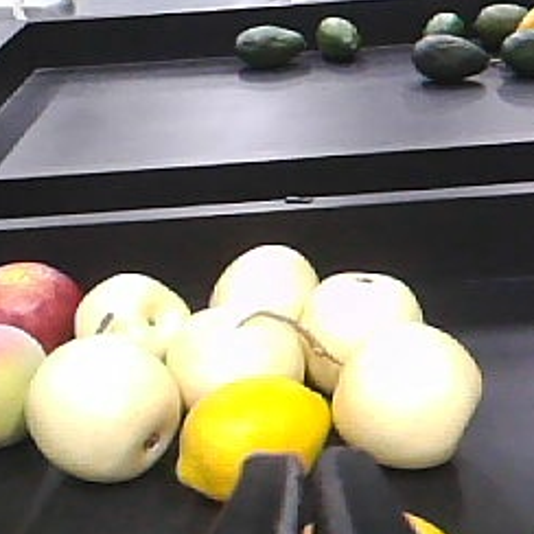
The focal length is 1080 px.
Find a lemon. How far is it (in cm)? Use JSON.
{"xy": [257, 414], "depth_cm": 58.1}
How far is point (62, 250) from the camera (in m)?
0.829
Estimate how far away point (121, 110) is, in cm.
136.0
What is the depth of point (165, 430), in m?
0.621
